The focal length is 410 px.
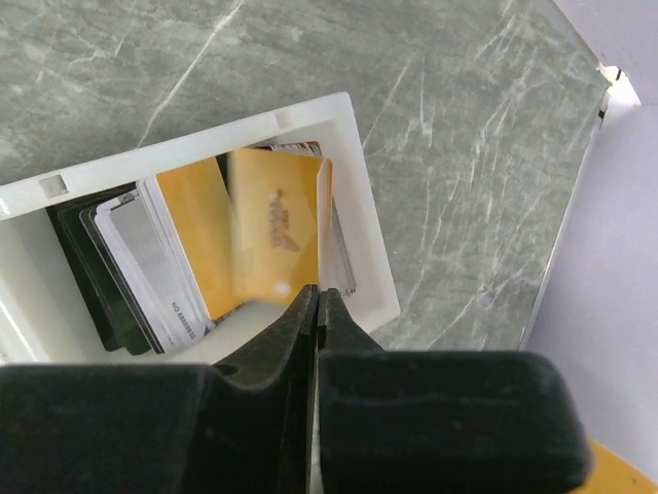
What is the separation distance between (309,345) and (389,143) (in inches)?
8.94

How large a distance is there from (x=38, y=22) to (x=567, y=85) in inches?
16.16

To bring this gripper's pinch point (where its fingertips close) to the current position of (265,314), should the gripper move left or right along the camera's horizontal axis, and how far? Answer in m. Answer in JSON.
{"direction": "left", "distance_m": 0.038}

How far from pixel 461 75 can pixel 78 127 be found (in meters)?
0.265

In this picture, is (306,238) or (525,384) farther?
(306,238)

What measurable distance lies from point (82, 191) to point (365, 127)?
0.621 ft

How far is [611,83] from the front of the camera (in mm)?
416

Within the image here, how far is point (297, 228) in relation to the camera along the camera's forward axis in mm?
201

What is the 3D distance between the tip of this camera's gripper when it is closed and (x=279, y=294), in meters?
0.067

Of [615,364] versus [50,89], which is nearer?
[50,89]

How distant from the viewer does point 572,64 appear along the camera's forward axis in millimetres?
379

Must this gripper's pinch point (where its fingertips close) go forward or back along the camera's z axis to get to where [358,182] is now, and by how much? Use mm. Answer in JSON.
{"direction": "forward", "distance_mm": 51}

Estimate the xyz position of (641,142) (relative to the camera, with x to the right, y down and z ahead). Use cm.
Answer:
(33.2, -11.1, 43.6)

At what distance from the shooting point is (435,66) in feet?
0.992

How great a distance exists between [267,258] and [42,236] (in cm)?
11.3

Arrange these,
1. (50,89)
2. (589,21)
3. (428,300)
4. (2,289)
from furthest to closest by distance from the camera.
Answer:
(589,21)
(428,300)
(50,89)
(2,289)

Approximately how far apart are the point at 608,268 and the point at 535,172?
143 millimetres

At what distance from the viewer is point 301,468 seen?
2.99 inches

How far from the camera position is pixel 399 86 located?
0.952 ft

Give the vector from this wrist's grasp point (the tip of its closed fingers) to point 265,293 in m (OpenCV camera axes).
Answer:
(-0.034, 0.009, 0.064)

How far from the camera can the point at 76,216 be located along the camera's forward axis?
0.193 m

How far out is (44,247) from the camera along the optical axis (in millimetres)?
202

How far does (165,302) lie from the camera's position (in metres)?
0.216

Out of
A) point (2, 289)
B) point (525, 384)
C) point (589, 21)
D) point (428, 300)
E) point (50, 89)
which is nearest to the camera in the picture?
point (525, 384)

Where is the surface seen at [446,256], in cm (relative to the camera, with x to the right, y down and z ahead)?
(9.3, 1.1, 34.2)

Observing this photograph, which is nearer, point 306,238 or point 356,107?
point 306,238

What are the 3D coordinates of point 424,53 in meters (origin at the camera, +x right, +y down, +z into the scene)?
(0.064, -0.140, 0.296)
